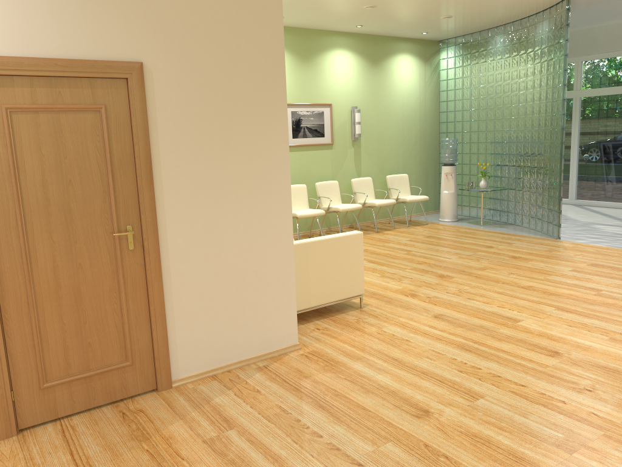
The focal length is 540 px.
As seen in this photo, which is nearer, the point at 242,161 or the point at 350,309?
the point at 242,161

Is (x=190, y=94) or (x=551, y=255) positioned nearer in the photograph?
(x=190, y=94)

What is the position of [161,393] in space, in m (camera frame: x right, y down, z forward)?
(-0.99, 1.06, 3.57)

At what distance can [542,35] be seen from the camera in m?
8.13

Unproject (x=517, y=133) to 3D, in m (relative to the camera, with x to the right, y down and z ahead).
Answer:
(3.44, -1.66, 8.96)

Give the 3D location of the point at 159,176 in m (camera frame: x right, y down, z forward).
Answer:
(-0.97, -0.37, 3.43)

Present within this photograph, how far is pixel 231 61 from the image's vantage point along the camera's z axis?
11.9 ft

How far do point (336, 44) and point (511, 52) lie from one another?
2.91 m

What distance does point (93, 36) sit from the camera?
10.2 feet

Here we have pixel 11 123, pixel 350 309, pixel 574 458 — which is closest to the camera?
pixel 574 458

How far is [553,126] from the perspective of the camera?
7934mm

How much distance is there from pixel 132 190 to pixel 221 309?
3.41 ft

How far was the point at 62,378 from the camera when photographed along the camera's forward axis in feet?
10.7

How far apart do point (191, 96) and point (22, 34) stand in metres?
0.99

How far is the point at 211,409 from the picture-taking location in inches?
131

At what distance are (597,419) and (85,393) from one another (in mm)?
3031

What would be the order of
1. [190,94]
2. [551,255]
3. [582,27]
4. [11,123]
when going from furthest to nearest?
[582,27], [551,255], [190,94], [11,123]

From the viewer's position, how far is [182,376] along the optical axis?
369cm

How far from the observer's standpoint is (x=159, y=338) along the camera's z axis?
3543mm

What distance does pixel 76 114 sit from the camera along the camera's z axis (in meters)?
3.12

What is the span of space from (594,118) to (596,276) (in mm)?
6168

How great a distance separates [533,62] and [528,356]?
6.07 m

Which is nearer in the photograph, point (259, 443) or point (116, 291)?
point (259, 443)
